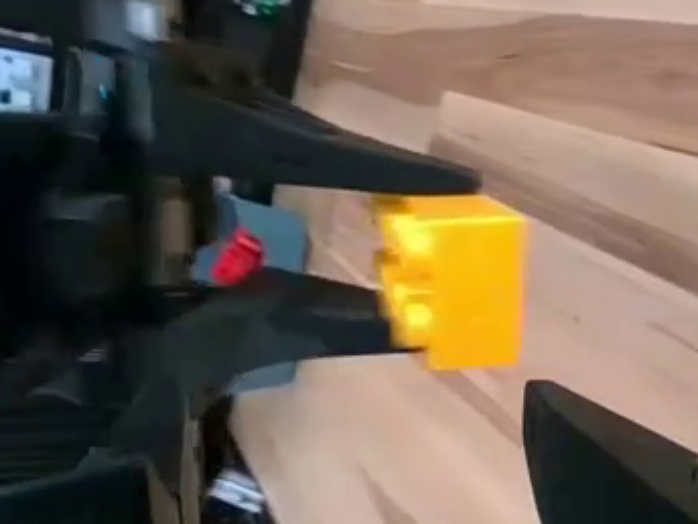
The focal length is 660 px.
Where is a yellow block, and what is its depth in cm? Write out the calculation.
Position in the image: (451, 258)
Edge pixels: (382, 284), (522, 280)
Size in pixels = √((522 - 382)² + (284 - 280)²) = 140 px
Real size ≈ 3.1 cm
Distance from the camera = focal length × real size / size in pixels = 660 × 3.1 / 140 = 14.6 cm
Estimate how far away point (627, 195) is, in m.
0.26
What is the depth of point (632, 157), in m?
0.26
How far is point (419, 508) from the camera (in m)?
0.37
